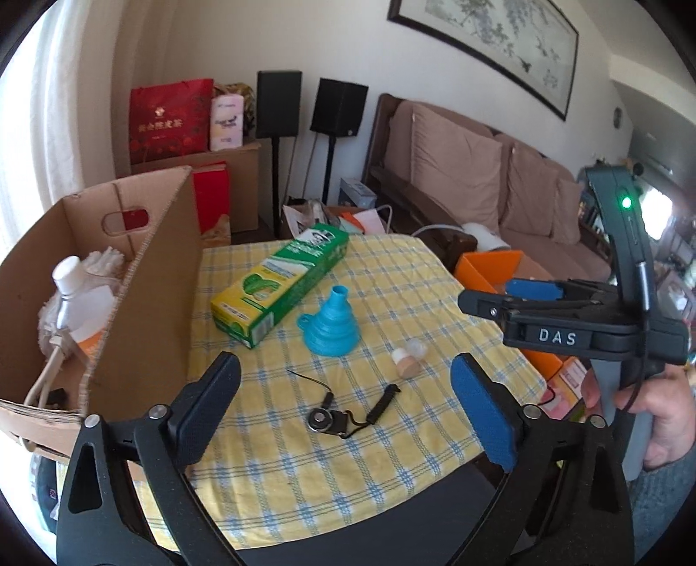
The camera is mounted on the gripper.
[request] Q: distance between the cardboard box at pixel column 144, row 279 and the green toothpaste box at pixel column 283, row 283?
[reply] about 0.166 m
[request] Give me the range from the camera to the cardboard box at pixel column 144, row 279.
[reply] about 0.148 m
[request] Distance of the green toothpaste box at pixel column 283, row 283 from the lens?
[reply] about 0.299 m
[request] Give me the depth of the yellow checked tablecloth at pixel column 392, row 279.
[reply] about 0.410 m
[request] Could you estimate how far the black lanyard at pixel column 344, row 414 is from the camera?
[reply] about 0.221 m
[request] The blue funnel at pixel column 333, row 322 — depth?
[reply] about 0.269 m
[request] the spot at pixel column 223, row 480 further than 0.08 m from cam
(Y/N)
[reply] Y
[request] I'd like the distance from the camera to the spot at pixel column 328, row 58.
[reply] about 0.809 m
